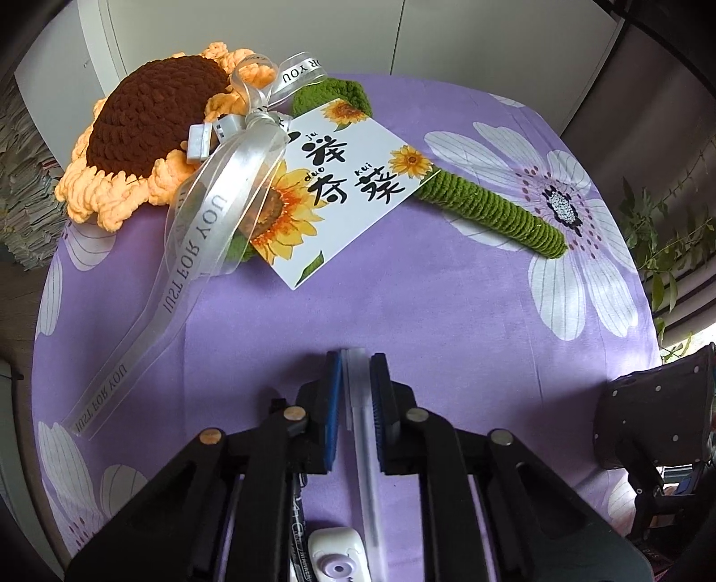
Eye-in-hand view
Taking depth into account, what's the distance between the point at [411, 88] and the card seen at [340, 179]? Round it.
around 0.21 metres
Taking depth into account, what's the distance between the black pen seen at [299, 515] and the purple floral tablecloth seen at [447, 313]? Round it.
around 0.13 metres
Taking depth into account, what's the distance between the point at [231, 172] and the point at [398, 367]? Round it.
around 0.12 metres
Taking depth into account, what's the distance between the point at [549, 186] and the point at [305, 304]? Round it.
around 0.24 metres
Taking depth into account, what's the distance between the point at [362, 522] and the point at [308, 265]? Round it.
around 0.13 metres
